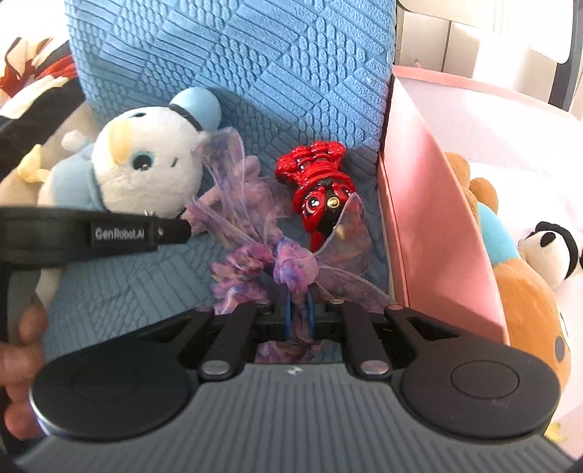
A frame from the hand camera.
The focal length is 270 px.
**Could you estimate how far the surface at <252, 144> is from the camera? No need to be exact. Write numbers in words.**
Thirty centimetres.

**Could you estimate how far the surface at <428, 255> is from the camera? No need to be exact. Write numbers in words.**
Fourteen centimetres.

**Could you estimate how far the surface at <160, 82> is from the camera? No need to be exact. Write numbers in words.**
Twenty-four centimetres.

**Could you estimate how far the surface at <491, 260> is from the camera? No need to be exact. Write numbers in words.**
Thirteen centimetres.

